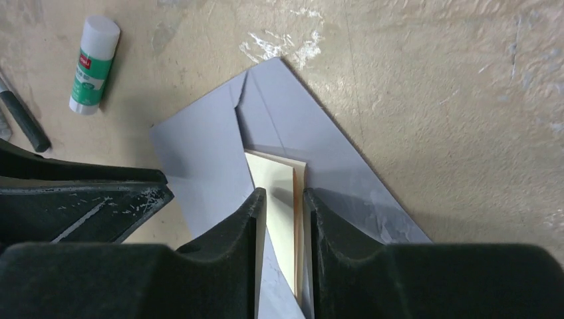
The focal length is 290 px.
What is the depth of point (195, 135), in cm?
18.8
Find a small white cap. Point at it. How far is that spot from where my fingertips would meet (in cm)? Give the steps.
Where the fingertips would meet: at (283, 214), depth ≈ 14.8 cm
Small white cap: at (100, 32), depth ≈ 18.6 cm
Ahead = object depth - fingertip depth = 18.6 - 14.8 = 3.8 cm
Right of the fingertips ≈ -12.0 cm
Down from the fingertips ≈ -11.1 cm
Total distance = sqrt(ahead^2 + right^2 + down^2) = sqrt(3.8^2 + (-12.0)^2 + (-11.1)^2) = 16.8 cm
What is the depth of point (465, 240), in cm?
11.9
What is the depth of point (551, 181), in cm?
9.9
